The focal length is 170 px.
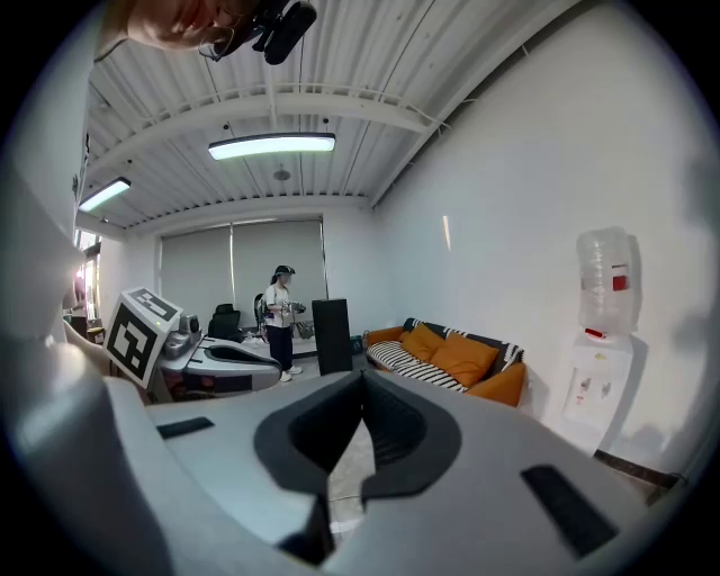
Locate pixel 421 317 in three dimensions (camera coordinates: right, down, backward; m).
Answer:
(0.811, 0.406, -2.239)

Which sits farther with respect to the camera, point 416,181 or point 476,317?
point 416,181

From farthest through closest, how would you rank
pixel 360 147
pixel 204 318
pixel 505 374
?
pixel 204 318 > pixel 360 147 > pixel 505 374

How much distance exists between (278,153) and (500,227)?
8.424ft

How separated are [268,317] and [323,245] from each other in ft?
5.388

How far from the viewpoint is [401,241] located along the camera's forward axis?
2582 mm

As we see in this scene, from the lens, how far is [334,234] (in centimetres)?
312.9

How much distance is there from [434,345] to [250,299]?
313.0 centimetres

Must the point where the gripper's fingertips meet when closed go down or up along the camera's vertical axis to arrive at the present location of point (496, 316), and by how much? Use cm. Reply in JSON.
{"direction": "down", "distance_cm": 18.1}

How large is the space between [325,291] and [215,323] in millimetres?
2130

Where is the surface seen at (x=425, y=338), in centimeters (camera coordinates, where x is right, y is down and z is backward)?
(71.8, 56.3, -180.9)

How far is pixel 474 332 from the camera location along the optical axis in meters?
1.401

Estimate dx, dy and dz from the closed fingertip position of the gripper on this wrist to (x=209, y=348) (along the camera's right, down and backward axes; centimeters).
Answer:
(-17.6, 1.9, -5.1)

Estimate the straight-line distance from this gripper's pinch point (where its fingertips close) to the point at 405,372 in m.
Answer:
1.592

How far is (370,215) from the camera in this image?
3301mm

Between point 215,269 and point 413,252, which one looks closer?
point 413,252

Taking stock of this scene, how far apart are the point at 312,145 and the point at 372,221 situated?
210.1cm

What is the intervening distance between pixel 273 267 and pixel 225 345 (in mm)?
3235

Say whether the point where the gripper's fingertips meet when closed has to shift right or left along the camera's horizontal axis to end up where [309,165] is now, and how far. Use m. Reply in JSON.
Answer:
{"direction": "left", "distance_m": 0.749}

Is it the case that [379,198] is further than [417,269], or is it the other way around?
[379,198]

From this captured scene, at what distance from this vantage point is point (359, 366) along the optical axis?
2.537 metres

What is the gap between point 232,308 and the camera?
8.482 ft

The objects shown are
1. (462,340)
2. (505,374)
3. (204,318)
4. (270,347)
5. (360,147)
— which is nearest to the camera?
(505,374)

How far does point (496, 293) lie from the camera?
1.161m

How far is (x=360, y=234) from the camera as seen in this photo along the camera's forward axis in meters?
3.237

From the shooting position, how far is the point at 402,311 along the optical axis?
2760 mm

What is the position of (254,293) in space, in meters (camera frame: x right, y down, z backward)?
(-2.014, 0.092, -2.892)
